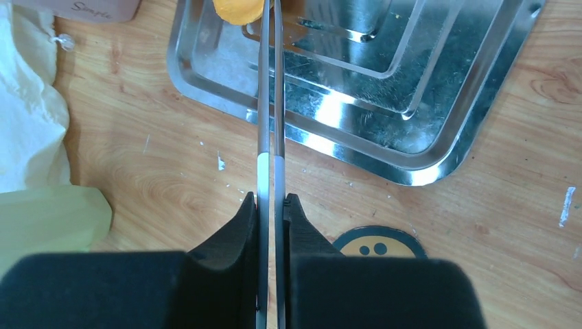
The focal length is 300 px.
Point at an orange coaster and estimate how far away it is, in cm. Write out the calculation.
Pixel: (381, 241)
Opposite edges: (336, 240), (419, 242)
Apparent size = √((419 - 336)² + (242 - 240)²) = 83 px
Real size ≈ 6.2 cm
Depth = focal length · real size / apparent size = 300 · 6.2 / 83 = 22.4 cm
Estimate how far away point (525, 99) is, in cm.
18.3
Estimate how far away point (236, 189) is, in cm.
27.0
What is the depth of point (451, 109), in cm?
19.6
